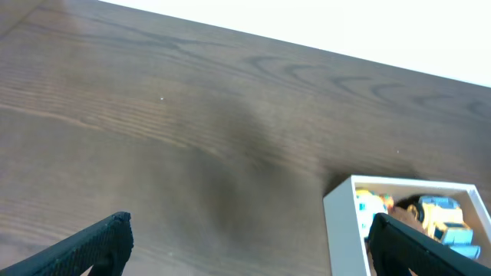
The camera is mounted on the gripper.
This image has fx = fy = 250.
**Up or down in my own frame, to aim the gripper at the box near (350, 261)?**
Down

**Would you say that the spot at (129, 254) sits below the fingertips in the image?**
Yes

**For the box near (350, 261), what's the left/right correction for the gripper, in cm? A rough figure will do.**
Right: 13cm

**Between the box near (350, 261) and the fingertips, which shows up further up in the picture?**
The fingertips

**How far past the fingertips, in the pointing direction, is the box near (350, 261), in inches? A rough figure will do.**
6in

